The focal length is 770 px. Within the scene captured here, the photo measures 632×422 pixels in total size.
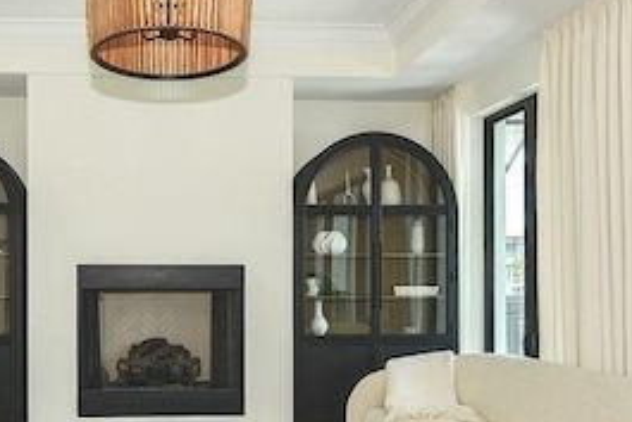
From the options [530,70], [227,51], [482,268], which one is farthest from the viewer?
[482,268]

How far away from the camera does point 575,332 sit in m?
3.84

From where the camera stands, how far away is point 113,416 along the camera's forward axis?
4.53 meters

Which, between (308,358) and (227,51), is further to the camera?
(308,358)

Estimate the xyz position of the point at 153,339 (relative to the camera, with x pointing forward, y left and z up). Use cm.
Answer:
(488, 106, -84)

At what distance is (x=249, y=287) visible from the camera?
4.88m

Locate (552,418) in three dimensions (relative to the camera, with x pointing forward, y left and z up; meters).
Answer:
(3.50, -1.00, -0.91)

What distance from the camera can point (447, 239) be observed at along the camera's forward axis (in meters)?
5.34

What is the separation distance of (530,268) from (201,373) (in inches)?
83.1

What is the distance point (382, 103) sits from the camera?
19.7ft

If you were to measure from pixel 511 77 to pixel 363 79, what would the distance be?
2.92 feet

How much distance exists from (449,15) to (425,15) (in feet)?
0.95

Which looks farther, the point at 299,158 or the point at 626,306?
the point at 299,158

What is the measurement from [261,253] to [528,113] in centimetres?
180

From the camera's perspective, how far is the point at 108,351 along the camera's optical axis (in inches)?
190

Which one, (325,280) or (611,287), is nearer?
(611,287)

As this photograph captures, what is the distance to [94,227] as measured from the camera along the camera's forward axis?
4.65 metres

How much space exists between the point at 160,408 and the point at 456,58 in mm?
2765

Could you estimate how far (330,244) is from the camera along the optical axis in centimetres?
522

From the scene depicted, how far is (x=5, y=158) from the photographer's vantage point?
523 cm

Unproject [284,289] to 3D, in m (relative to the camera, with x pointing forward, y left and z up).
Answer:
(4.94, 0.21, -0.51)

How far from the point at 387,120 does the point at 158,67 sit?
319 centimetres

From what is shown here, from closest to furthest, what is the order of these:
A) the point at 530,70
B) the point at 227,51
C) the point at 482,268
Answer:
the point at 227,51 → the point at 530,70 → the point at 482,268
